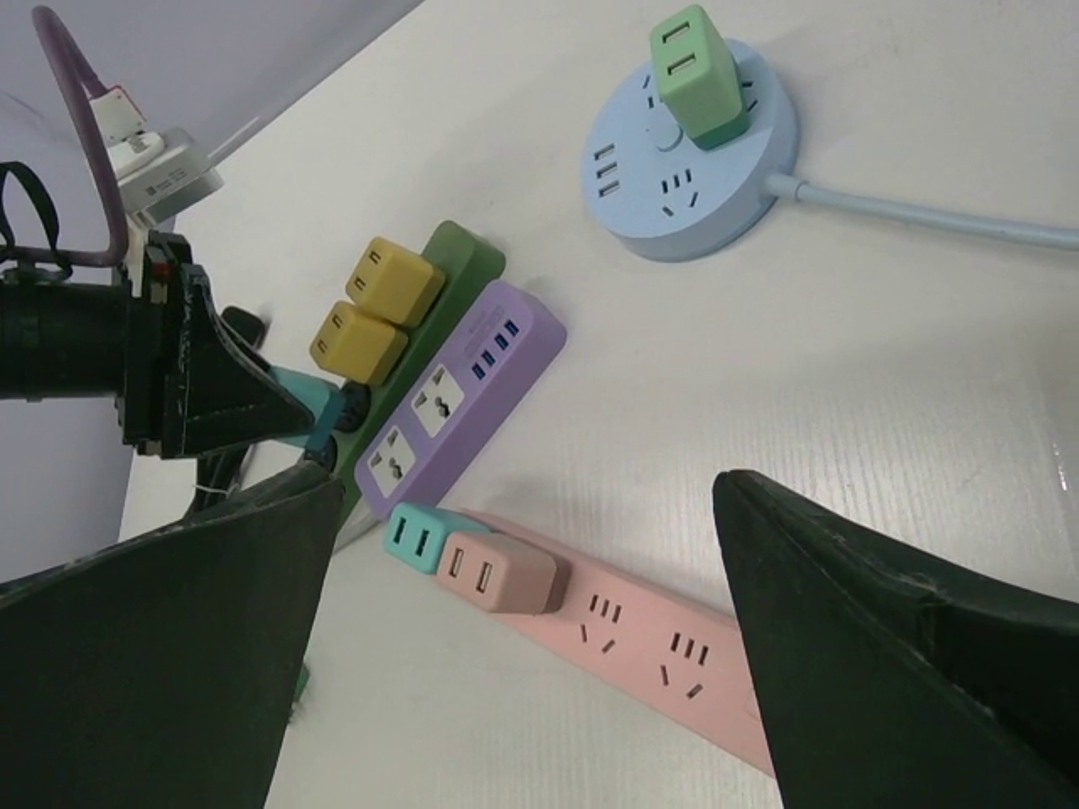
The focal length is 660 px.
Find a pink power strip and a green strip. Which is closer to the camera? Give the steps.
Pink power strip: at (665, 649), depth ≈ 26.6 cm
Green strip: at (469, 262), depth ≈ 40.2 cm
Compare the depths: 26.6 < 40.2
Answer: pink power strip
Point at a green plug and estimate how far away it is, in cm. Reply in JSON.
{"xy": [695, 68], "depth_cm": 26.9}
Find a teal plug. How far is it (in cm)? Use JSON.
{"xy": [417, 531], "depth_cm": 30.6}
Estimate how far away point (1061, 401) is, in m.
0.228
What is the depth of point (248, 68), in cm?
69.9
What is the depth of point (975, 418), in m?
0.243
